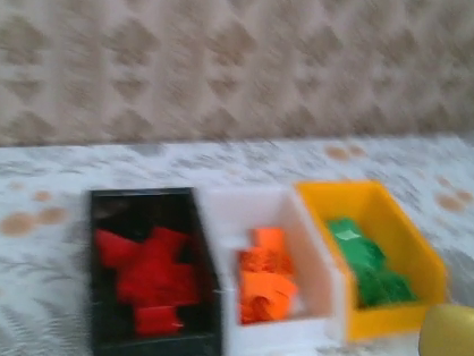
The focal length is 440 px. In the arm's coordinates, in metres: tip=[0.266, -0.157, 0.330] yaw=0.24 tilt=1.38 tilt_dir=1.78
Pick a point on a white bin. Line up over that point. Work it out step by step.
White bin: pixel (281, 329)
Going straight down, the gripper lands: below the picture
Gap right in the picture ≈ 0.117 m
Gap up in the picture ≈ 0.182 m
Picture right, in the arm's axes = (cos(yaw), sin(yaw)) = (cos(0.24), sin(0.24)) = (0.971, 0.238)
Picture up, in the arm's axes = (-sin(yaw), cos(yaw)) = (-0.238, 0.971)
Move = gap right * picture right + gap up * picture up = 0.117 * (0.971, 0.238) + 0.182 * (-0.238, 0.971) = (0.070, 0.205) m
Goal = tip + move = (0.266, -0.157) + (0.070, 0.205) = (0.336, 0.048) m
Length of the move = sqrt(0.070^2 + 0.205^2) = 0.217 m
Lined up already (within 0.02 m)? 0.217 >= 0.02, so no
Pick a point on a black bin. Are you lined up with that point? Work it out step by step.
Black bin: pixel (154, 350)
Going straight down, the gripper lands: below the picture
Gap right in the picture ≈ 0.000 m
Gap up in the picture ≈ 0.154 m
Picture right, in the arm's axes = (cos(yaw), sin(yaw)) = (cos(0.24), sin(0.24)) = (0.971, 0.238)
Picture up, in the arm's axes = (-sin(yaw), cos(yaw)) = (-0.238, 0.971)
Move = gap right * picture right + gap up * picture up = 0.000 * (0.971, 0.238) + 0.154 * (-0.238, 0.971) = (-0.037, 0.150) m
Goal = tip + move = (0.266, -0.157) + (-0.037, 0.150) = (0.229, -0.007) m
Length of the move = sqrt((-0.037)^2 + 0.150^2) = 0.154 m
Lined up (within 0.02 m)? 0.154 >= 0.02, so no
